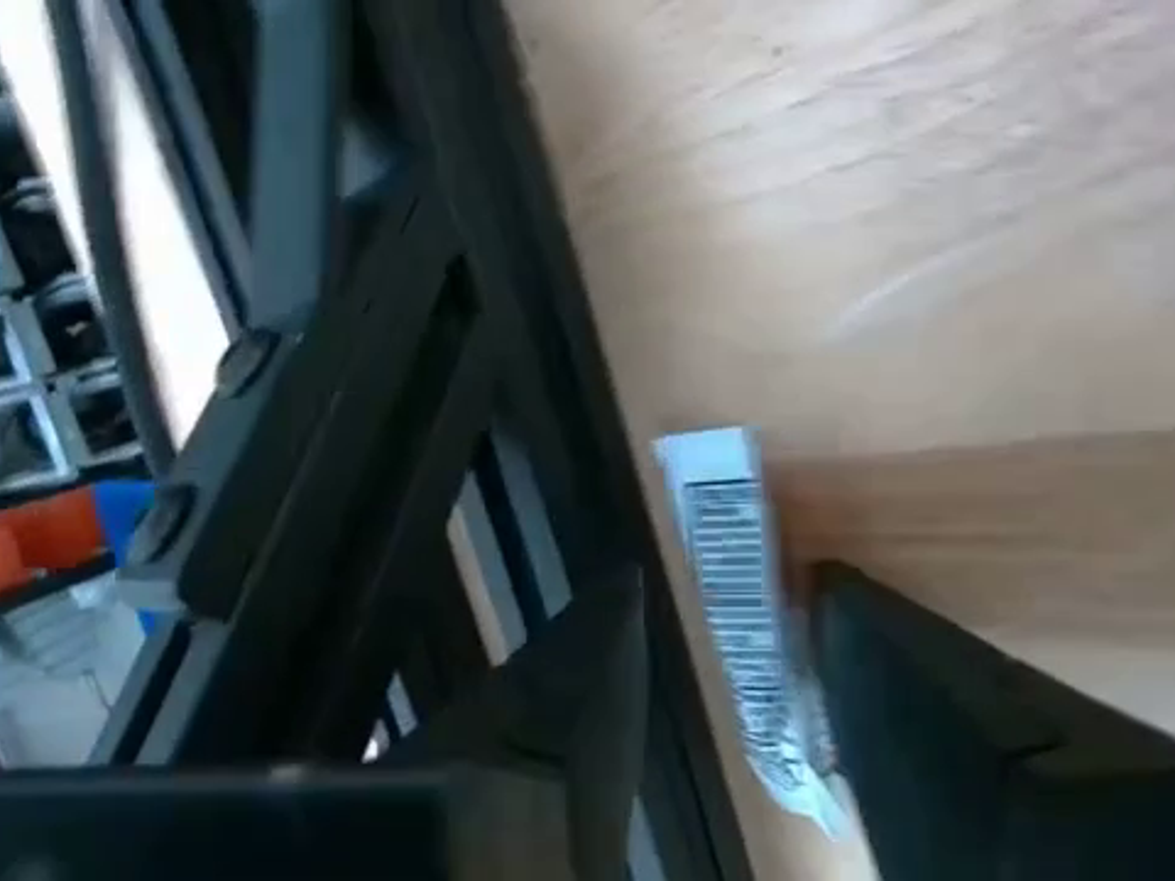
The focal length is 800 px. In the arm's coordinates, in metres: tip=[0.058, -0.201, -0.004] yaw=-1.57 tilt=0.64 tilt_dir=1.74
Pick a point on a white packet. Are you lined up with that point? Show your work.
White packet: pixel (733, 588)
Where the gripper would land if lowered vertically: (723, 586)
Gap right in the image ≈ 0.004 m
Gap up in the image ≈ 0.003 m
Image right, in the arm's axes = (cos(yaw), sin(yaw)) = (cos(-1.57), sin(-1.57)) = (0.001, -1.000)
Image up, in the arm's axes = (-sin(yaw), cos(yaw)) = (1.000, 0.001)
Move = gap right · image right + gap up · image up = 0.004 · (0.001, -1.000) + 0.003 · (1.000, 0.001) = (0.003, -0.004) m
Target = tip + move = (0.058, -0.201) + (0.003, -0.004) = (0.061, -0.205) m
Distance to move = √(0.003² + (-0.004)²) = 0.005 m
Lined up (within 0.02 m)? 0.005 < 0.02, so yes
